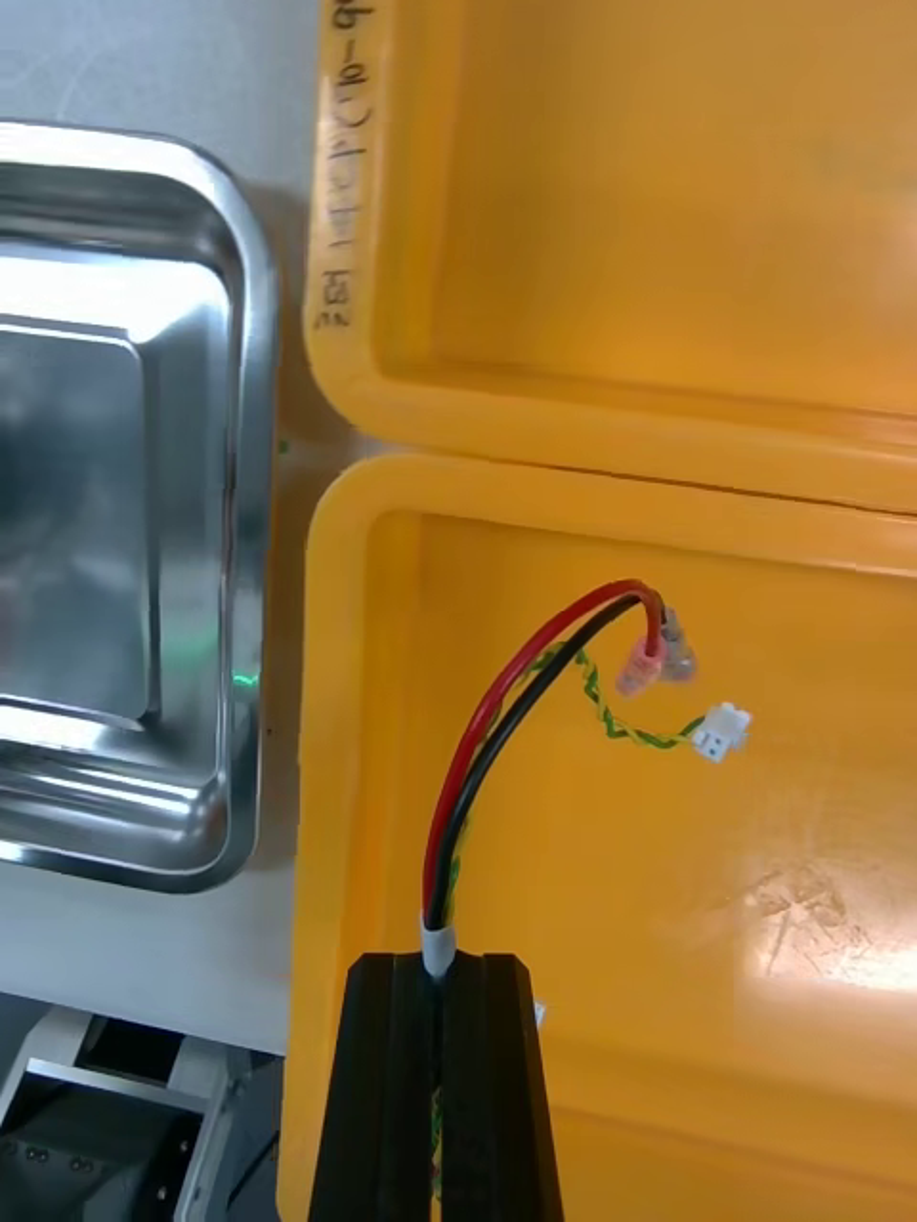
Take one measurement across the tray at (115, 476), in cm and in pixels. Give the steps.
Actual size ~ 25.2 cm
Edges: (138, 138), (138, 884)
Size in the image = 884 - 138 = 746 px
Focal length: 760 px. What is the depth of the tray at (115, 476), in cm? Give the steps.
Distance from the camera = focal length * actual size / size in the image = 760 * 25.2 / 746 = 25.7 cm
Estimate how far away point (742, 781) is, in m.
0.271
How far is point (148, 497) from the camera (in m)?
0.271
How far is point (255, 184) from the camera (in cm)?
23.5
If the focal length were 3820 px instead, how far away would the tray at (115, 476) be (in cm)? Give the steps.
Distance from the camera = focal length * actual size / size in the image = 3820 * 25.2 / 746 = 129.0 cm
